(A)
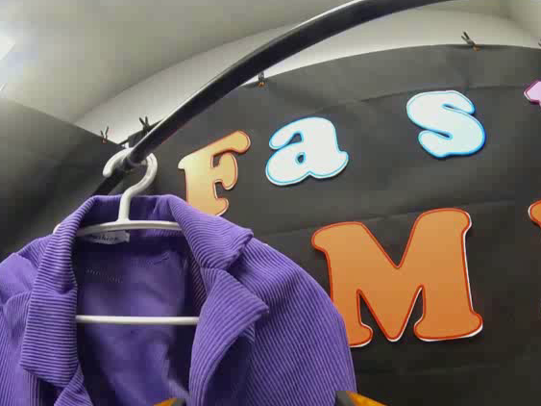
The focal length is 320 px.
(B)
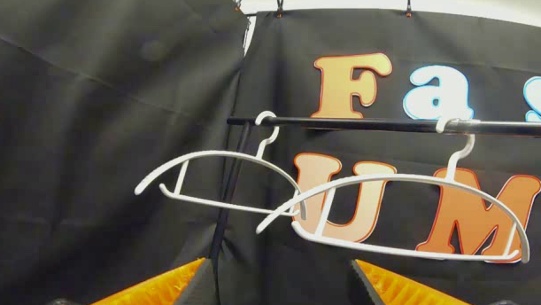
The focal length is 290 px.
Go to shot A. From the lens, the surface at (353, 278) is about 70cm away.
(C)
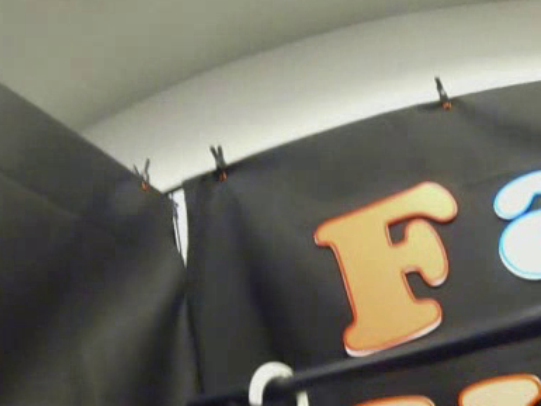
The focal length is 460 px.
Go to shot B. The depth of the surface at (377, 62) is 85cm.
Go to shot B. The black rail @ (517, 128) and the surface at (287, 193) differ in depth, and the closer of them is the black rail @ (517, 128).
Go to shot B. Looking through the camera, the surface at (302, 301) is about 82cm away.
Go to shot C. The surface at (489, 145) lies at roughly 85cm from the camera.
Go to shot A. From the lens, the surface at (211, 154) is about 117cm away.
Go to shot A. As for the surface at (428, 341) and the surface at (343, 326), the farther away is the surface at (428, 341).
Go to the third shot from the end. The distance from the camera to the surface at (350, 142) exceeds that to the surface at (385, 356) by 29cm.
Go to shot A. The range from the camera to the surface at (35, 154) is 105cm.
